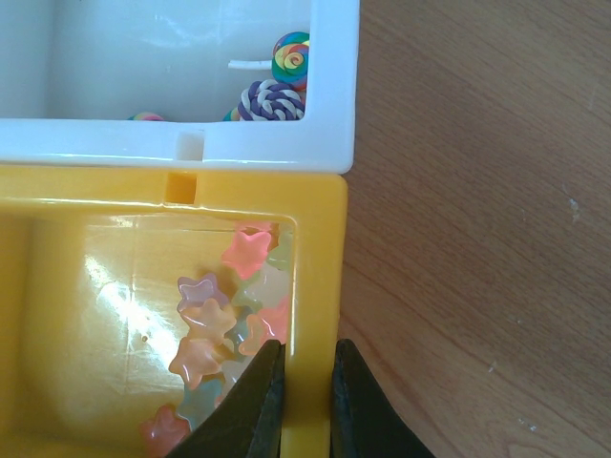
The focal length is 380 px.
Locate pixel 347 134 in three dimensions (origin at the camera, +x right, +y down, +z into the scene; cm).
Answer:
(0.9, -1.9, 7.7)

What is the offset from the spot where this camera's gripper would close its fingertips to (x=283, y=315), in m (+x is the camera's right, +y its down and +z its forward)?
(-0.010, -0.001, 0.046)

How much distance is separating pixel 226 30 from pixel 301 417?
0.16 metres

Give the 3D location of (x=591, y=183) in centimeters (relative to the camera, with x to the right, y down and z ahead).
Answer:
(10.5, -1.6, 13.6)

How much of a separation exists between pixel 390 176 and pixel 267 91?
59 millimetres

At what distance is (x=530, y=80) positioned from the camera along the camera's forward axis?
0.14 m

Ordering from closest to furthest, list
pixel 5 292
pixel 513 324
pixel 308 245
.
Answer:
pixel 308 245
pixel 513 324
pixel 5 292

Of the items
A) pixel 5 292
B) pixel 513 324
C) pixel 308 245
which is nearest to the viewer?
pixel 308 245

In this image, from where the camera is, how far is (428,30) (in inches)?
5.93

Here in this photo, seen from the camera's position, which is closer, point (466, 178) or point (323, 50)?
point (323, 50)

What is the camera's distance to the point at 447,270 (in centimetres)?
14.3

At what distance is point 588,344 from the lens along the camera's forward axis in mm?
133

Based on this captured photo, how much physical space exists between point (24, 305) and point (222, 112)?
0.13 meters

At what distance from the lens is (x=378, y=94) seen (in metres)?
0.15

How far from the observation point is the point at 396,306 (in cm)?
14.6

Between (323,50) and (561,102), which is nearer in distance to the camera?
(323,50)

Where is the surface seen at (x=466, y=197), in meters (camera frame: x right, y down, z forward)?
(0.062, -0.012, 0.144)

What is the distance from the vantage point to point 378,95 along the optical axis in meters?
0.15

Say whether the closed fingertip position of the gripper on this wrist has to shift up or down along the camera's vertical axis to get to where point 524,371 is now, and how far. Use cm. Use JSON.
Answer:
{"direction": "down", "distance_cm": 1.9}

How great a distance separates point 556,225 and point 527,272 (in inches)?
0.80

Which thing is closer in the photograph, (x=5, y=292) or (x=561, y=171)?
(x=561, y=171)

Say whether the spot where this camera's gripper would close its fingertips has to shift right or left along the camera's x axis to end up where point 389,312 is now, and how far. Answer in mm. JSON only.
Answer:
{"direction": "right", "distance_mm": 31}

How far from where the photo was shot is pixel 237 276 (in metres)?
0.15

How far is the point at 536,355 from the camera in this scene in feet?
0.45

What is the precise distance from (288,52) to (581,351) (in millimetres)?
155

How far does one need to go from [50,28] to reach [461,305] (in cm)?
22.5

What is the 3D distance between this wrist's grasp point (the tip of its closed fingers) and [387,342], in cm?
6.0
